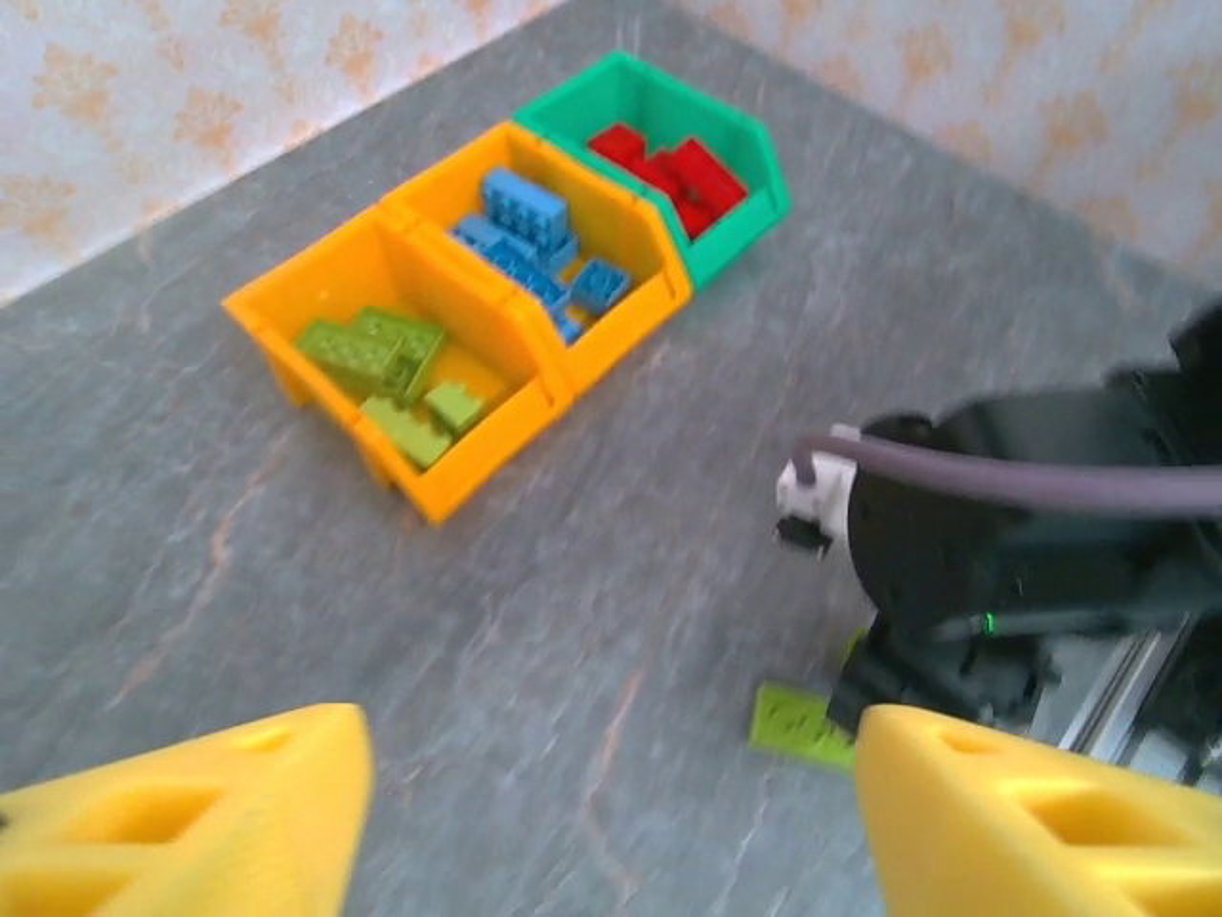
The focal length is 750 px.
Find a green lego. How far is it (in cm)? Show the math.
Pixel: (797, 728)
Opposite edges: (796, 760), (814, 693)
Apparent size = sqrt((814 - 796)^2 + (760 - 693)^2) = 69 px
True size ≈ 3.7 cm
Distance from the camera = focal length * true size / apparent size = 750 * 3.7 / 69 = 40.2 cm
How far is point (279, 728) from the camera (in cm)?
8.3
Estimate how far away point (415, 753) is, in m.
0.40
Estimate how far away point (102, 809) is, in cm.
6.8
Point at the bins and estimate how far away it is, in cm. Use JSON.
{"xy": [499, 287], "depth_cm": 45.5}
